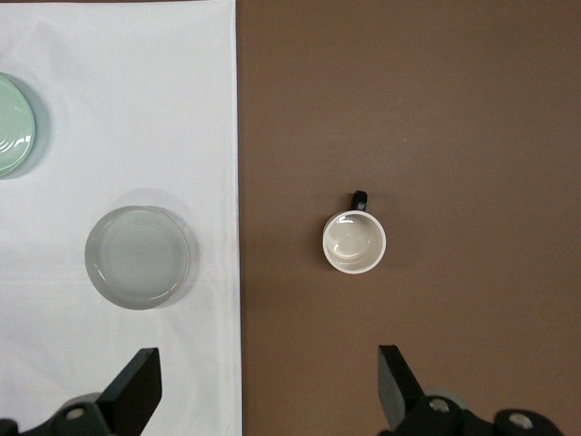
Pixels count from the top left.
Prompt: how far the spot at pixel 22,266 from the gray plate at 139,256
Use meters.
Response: ~0.225 m.

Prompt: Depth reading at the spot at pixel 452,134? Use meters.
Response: ~0.619 m.

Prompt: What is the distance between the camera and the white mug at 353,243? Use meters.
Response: ~0.637 m.

